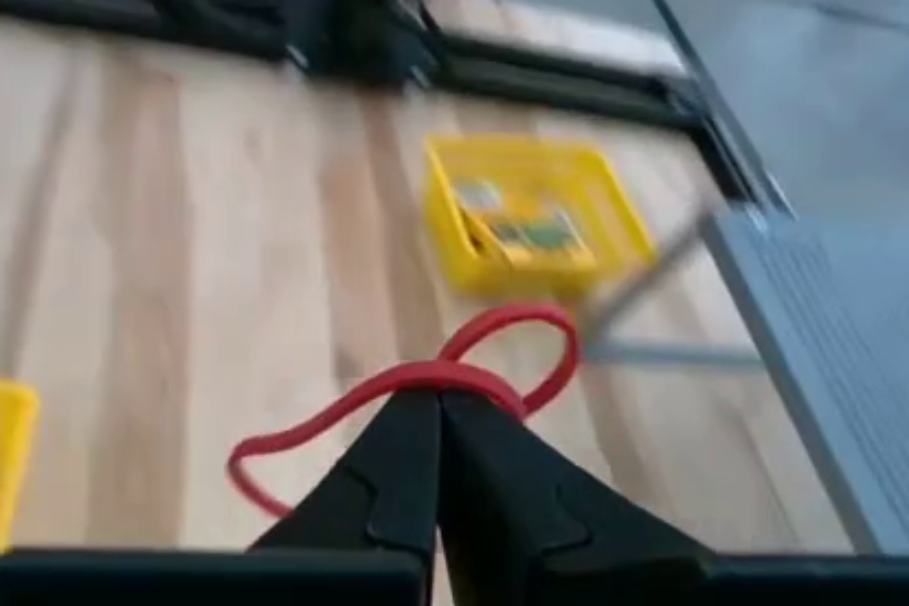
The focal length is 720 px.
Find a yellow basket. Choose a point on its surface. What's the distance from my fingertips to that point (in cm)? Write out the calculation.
Where the fingertips would meet: pixel (436, 406), depth: about 10.9 cm
Yellow basket: pixel (519, 161), depth: about 54.9 cm
Ahead = object depth - fingertip depth = 54.9 - 10.9 = 44.0 cm
Right of the fingertips: about 10.6 cm
Down from the fingertips: about -11.3 cm
Distance = sqrt(ahead^2 + right^2 + down^2) = sqrt(44.0^2 + 10.6^2 + (-11.3)^2) = 46.6 cm
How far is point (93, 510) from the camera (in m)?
0.351
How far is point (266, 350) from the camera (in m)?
0.434
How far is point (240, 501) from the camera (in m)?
0.376
